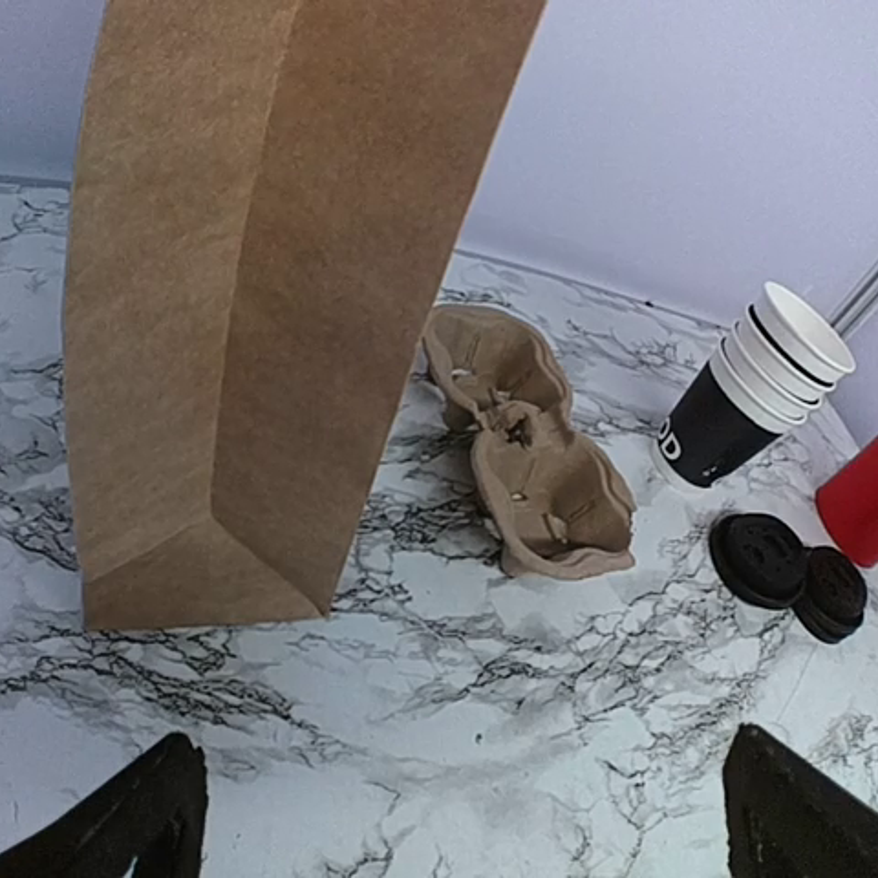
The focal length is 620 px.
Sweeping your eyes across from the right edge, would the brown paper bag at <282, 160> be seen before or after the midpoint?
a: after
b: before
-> a
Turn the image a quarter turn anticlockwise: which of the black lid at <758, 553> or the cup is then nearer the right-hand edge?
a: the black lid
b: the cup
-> a
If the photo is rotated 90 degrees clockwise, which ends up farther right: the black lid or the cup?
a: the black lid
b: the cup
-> b
